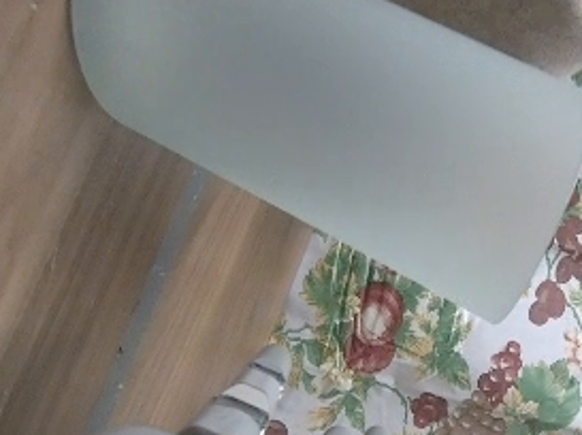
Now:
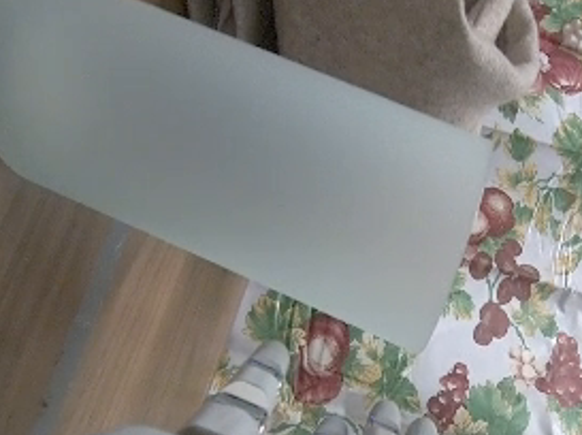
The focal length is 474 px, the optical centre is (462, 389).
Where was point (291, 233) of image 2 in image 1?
[376, 186]
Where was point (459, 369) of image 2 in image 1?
[512, 348]
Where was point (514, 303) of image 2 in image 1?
[573, 283]
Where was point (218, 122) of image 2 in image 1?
[310, 63]
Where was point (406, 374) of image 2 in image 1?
[458, 348]
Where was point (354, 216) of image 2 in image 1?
[445, 170]
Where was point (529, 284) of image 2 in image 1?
out of view
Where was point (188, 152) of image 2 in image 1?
[278, 95]
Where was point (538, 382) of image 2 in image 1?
out of view
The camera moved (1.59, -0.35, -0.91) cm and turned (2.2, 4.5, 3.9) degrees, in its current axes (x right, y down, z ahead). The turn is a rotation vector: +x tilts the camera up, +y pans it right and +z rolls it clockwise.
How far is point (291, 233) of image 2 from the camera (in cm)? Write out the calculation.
In image 1: (376, 186)
Lens distortion: small, but non-square pixels can throw off triangulation
Depth ~ 17.4 cm
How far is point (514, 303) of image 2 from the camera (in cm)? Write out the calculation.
In image 1: (573, 283)
Lens distortion: small, but non-square pixels can throw off triangulation
Depth ~ 59.5 cm
